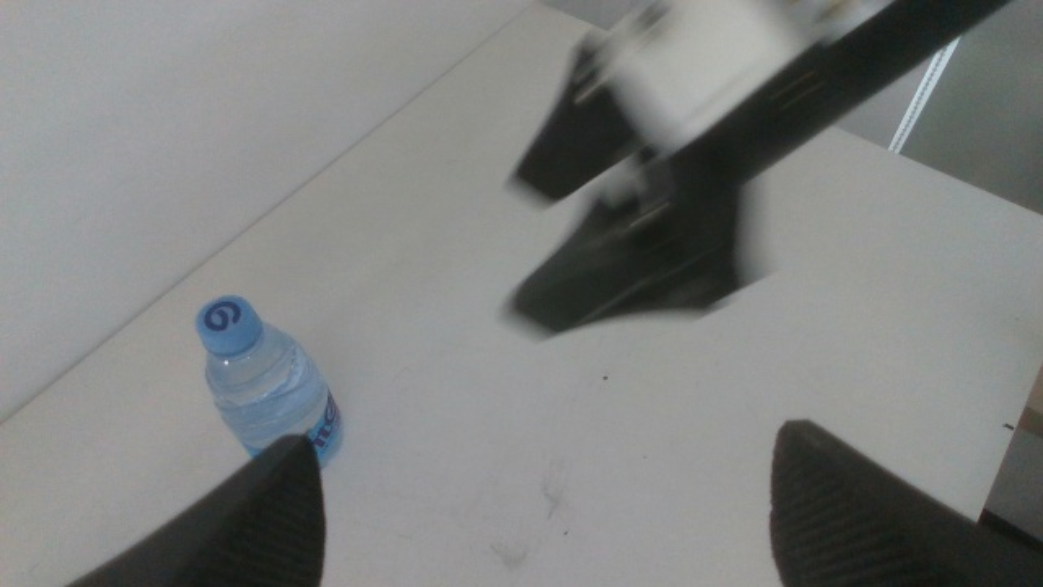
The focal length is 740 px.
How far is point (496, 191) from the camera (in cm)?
68.9
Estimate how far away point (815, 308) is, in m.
0.599
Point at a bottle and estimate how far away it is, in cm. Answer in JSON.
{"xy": [268, 383], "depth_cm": 43.9}
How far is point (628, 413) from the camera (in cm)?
55.1
